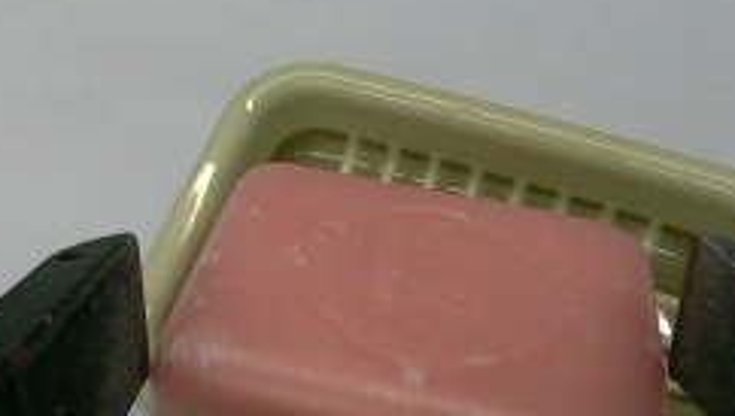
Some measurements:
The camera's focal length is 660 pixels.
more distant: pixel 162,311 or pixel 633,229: pixel 633,229
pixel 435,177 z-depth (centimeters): 15
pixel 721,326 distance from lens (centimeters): 9
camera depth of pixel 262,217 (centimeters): 12
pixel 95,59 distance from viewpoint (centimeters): 20
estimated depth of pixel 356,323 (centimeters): 11
